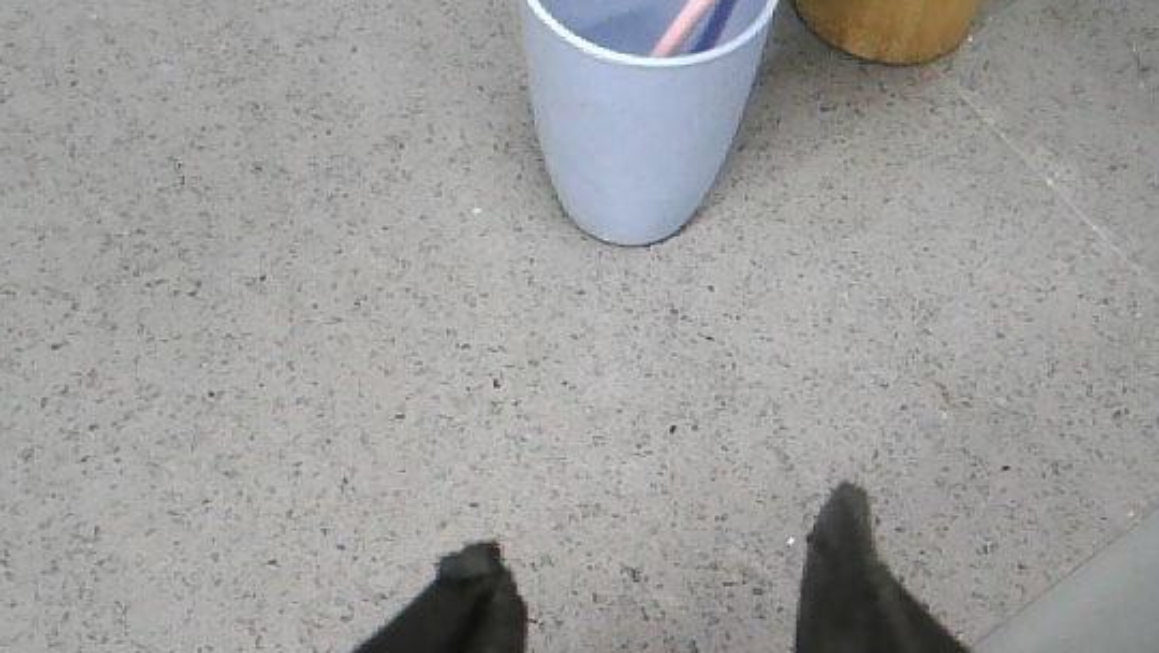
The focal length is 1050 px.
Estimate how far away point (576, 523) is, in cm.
33.7
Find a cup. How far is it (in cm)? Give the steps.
Location: (634, 127)
Opposite edges: (529, 79), (754, 79)
Size in pixels = 754 - 529 = 225 px
Actual size ≈ 6.9 cm
Distance from the camera = focal length · actual size / size in pixels = 1050 · 6.9 / 225 = 32.2 cm
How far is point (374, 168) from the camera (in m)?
0.40
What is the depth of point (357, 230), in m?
0.38
